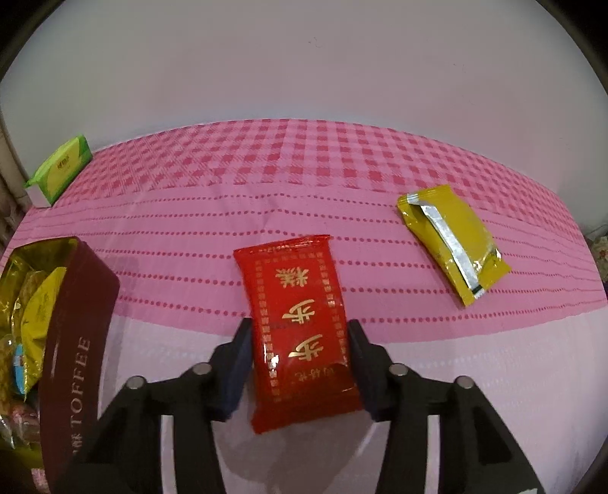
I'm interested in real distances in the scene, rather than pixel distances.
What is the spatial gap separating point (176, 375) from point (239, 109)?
338mm

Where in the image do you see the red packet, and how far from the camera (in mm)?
[300,326], 112 mm

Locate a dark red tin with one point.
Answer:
(72, 364)

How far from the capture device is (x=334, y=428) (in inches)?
3.70

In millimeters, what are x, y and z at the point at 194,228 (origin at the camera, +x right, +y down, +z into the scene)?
(-82, -26, 168)

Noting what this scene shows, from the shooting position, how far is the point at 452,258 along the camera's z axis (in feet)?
0.47

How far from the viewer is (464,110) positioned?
0.765 feet

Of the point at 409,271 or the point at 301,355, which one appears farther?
the point at 409,271

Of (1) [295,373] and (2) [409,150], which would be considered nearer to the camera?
(1) [295,373]

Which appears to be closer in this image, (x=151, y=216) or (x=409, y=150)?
(x=151, y=216)

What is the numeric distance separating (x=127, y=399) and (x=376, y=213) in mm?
194

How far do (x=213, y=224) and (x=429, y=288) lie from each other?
0.17 meters

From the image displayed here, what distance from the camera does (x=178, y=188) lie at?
19.8 centimetres

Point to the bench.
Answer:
(493, 361)

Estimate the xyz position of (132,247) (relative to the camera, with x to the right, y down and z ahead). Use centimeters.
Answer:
(-13.9, -1.2, 15.8)

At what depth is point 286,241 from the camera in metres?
0.14

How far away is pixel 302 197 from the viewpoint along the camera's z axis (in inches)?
7.37

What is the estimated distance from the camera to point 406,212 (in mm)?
171

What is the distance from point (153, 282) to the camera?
0.459 ft

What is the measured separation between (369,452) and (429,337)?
0.249 feet
